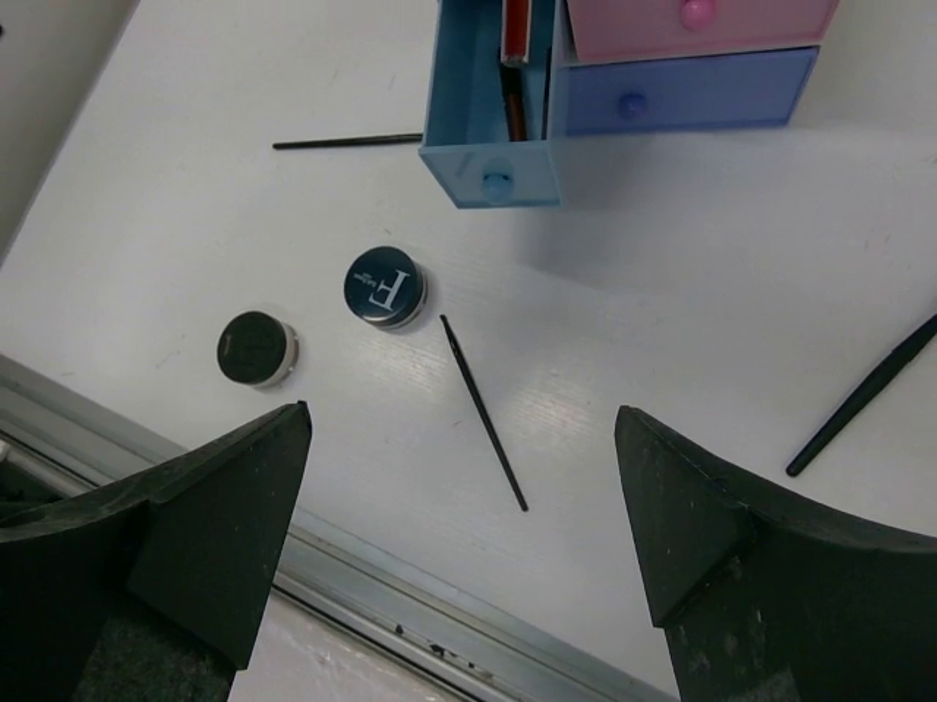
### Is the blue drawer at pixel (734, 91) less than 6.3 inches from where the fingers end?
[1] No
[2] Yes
1

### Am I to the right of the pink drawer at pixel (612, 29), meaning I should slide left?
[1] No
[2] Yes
1

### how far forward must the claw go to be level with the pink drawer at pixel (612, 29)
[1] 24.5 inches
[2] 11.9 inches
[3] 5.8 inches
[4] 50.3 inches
2

